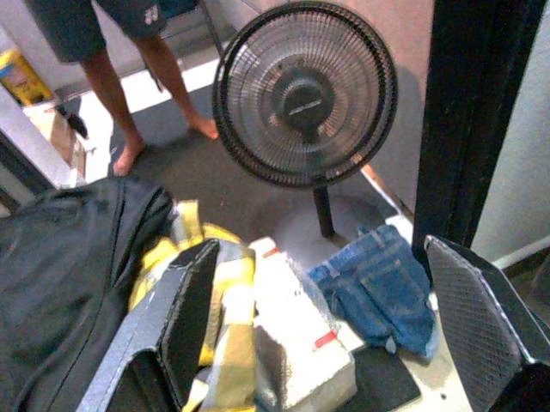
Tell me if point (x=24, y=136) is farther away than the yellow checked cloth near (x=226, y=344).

Yes

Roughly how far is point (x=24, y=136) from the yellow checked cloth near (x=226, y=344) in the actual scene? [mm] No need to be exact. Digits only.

1111

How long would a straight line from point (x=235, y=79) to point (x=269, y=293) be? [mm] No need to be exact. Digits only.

391

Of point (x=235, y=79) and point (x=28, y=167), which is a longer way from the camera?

point (x=28, y=167)

